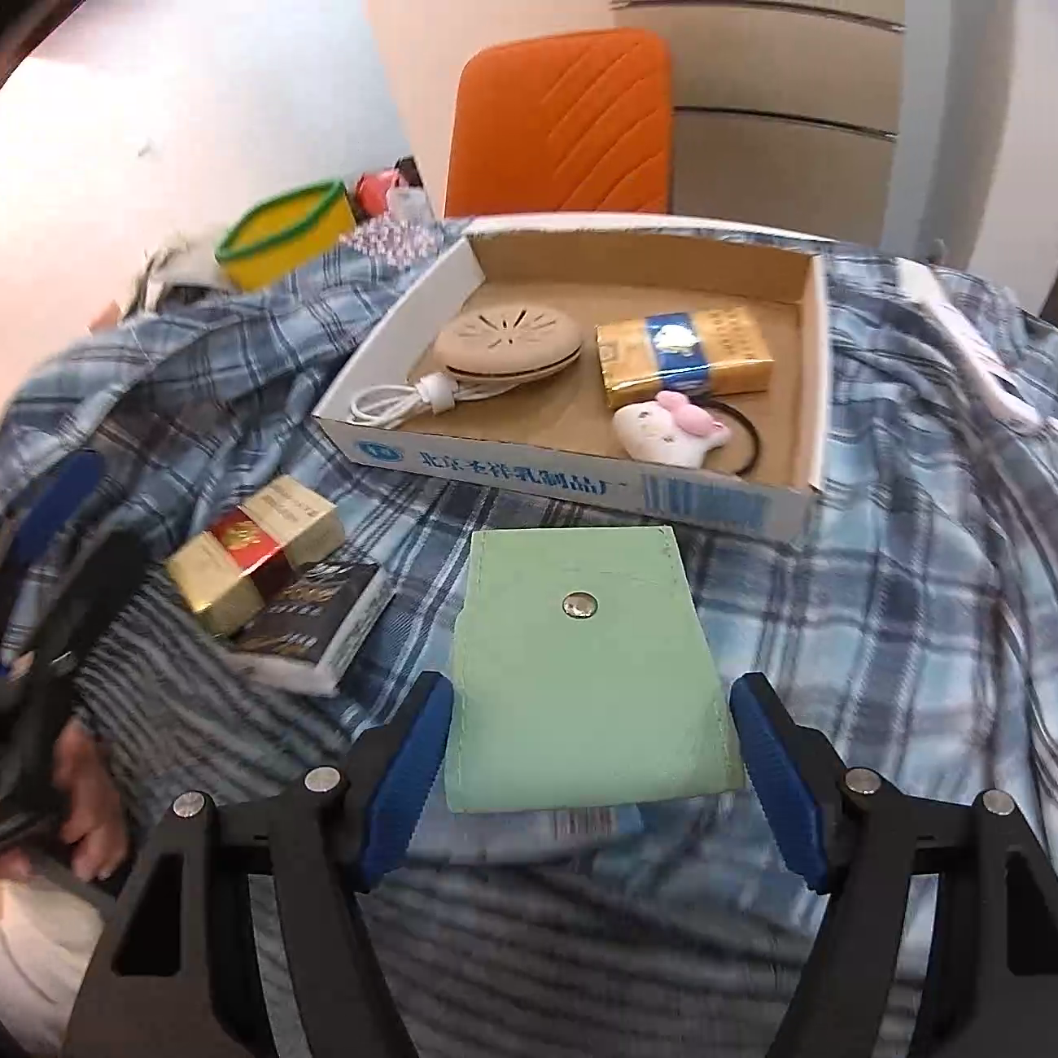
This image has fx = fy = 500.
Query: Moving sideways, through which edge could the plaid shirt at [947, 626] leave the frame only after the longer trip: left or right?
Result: left
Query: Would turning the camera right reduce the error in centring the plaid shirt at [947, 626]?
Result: yes
